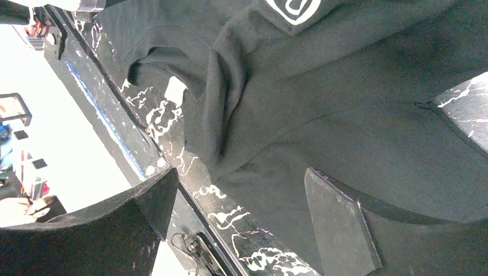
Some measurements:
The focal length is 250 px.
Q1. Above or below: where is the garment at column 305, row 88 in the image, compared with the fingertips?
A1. Above.

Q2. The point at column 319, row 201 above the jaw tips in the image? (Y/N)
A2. N.

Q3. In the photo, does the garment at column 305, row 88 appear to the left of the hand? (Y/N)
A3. N.

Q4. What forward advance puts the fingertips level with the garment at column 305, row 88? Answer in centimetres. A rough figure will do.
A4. ~9 cm.

